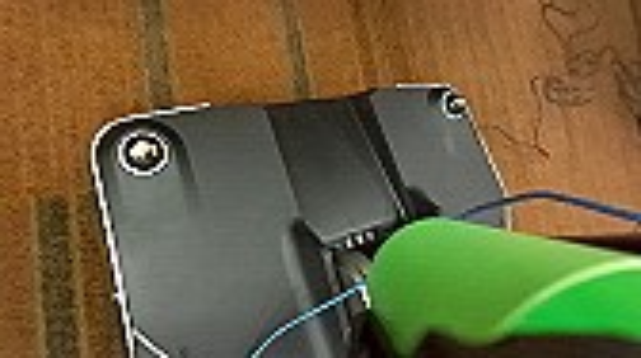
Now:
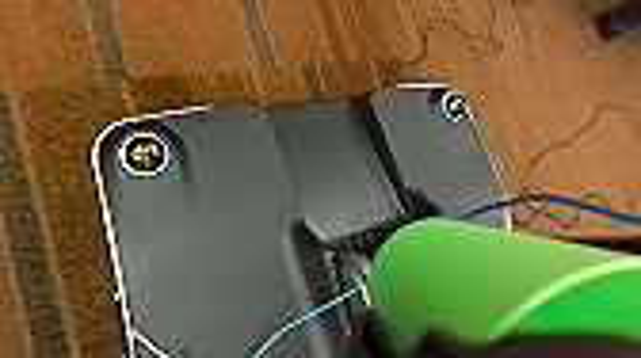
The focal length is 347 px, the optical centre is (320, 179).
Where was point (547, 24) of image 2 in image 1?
[592, 126]
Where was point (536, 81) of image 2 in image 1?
[576, 186]
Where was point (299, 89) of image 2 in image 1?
hidden
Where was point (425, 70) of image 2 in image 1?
hidden
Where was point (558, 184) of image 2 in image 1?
hidden
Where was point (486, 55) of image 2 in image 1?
[530, 158]
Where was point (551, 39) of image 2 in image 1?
[594, 142]
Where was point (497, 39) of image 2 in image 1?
[542, 142]
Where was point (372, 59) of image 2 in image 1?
hidden
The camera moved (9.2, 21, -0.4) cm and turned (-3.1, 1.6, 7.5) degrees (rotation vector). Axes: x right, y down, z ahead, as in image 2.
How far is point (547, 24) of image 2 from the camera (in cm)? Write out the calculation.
In image 1: (592, 126)
Lens distortion: small
With the camera's turn undone = (592, 126) rotated by (3.1, -1.6, -7.5) degrees = (570, 74)
Shift in y = 74 - 24 = 50 px
Pixels from centre = 74 - 179 = -105 px
Depth = (focal length * move down - pixels from centre * move ahead) / shift = (347 * 21 - (-105) * (-0.4)) / 50 = (7287 - 42) / 50 = 7245 / 50 = 144.9 cm
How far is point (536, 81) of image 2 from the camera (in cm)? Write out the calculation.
In image 1: (576, 186)
Lens distortion: small
With the camera's turn undone = (576, 186) rotated by (3.1, -1.6, -7.5) degrees = (560, 135)
Shift in y = 135 - 81 = 54 px
Pixels from centre = 135 - 179 = -44 px
Depth = (focal length * move down - pixels from centre * move ahead) / shift = (347 * 21 - (-44) * (-0.4)) / 54 = (7287 - 17.6) / 54 = 7269.4 / 54 = 134.6 cm
